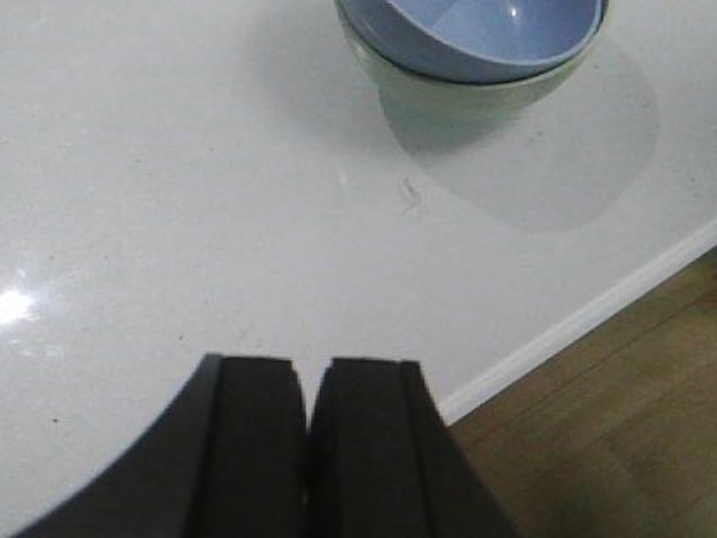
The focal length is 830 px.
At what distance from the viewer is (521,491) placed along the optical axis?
44.35 inches

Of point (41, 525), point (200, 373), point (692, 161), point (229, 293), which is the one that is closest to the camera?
point (41, 525)

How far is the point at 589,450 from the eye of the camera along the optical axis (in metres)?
1.153

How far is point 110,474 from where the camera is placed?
0.084 m

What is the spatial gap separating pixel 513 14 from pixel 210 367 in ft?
1.232

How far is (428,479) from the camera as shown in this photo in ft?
0.295

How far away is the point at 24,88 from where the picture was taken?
0.435 m

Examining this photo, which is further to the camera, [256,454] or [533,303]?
[533,303]

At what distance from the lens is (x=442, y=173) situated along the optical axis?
415mm

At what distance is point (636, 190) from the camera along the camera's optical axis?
16.29 inches

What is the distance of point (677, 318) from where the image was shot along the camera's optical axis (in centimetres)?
124.3

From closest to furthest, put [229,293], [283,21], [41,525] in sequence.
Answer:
[41,525], [229,293], [283,21]

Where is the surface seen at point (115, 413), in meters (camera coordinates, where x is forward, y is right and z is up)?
(0.357, -0.105, -0.062)

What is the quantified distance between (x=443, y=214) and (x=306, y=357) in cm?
9.9

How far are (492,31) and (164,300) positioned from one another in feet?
0.723

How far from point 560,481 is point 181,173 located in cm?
86.8

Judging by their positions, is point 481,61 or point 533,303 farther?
point 533,303

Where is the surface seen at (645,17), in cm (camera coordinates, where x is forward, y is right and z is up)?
(46.5, 15.8, 13.9)

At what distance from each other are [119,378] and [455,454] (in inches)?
11.55

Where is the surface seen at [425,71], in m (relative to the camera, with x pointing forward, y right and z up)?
(0.366, 0.030, 0.087)

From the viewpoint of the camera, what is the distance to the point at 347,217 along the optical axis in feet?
1.321

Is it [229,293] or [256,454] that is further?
[229,293]

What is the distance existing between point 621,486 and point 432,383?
2.822ft
